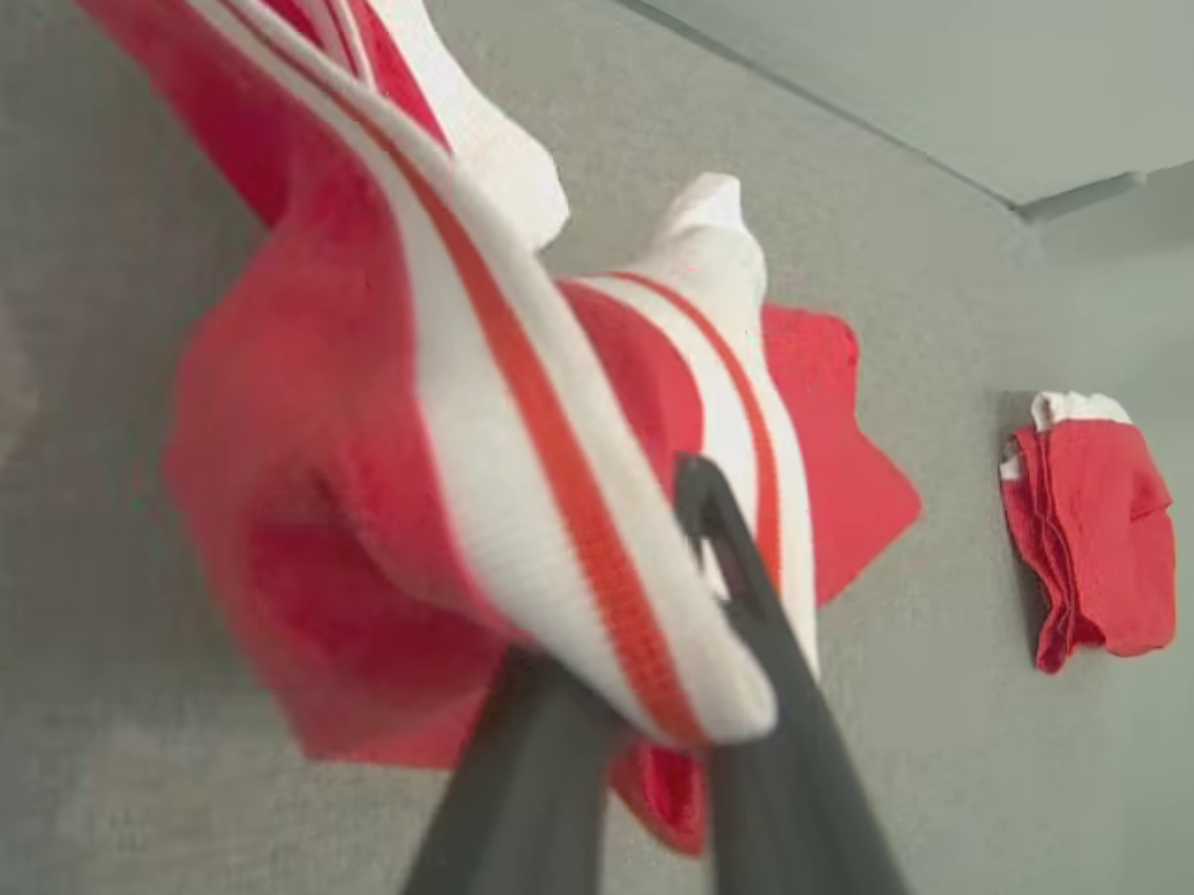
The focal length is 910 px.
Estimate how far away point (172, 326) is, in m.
0.23
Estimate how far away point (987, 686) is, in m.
0.48
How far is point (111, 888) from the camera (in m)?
0.20
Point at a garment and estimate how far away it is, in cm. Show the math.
Pixel: (1088, 499)
Edges: (1064, 393), (1119, 655)
Span in the image = √((1119 - 1064)² + (655 - 393)²) = 268 px
Actual span ≈ 15.6 cm
Depth = focal length · actual span / span in the image = 910 · 15.6 / 268 = 53.0 cm
